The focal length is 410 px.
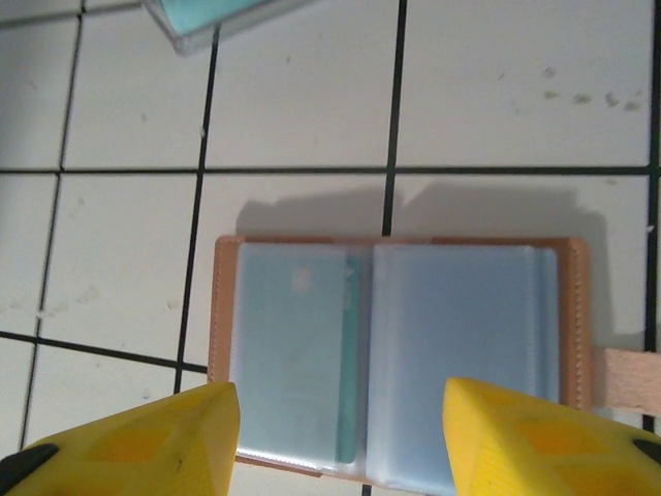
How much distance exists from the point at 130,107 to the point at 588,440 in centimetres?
25.4

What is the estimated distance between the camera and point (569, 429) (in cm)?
6.8

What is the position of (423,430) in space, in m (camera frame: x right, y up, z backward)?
(0.037, -0.070, -0.161)

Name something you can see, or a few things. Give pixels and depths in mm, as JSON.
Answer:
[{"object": "tiled table", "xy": [516, 92], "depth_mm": 169}]

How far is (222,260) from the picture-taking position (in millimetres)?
200

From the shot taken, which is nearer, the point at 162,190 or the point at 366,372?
the point at 366,372

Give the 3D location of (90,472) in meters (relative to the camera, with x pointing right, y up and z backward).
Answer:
(-0.034, -0.031, -0.058)

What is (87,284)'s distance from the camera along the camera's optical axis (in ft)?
0.748

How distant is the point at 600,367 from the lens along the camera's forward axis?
149 millimetres

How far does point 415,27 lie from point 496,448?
7.12 inches

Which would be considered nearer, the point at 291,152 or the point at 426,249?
the point at 426,249

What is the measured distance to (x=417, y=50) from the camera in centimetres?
18.4

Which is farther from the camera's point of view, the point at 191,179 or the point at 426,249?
the point at 191,179

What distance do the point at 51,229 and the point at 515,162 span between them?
254 millimetres

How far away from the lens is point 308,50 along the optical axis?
0.200 m

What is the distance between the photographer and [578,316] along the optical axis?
15.1 centimetres

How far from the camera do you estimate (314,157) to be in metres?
0.194

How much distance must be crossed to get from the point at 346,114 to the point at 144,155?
0.116 m
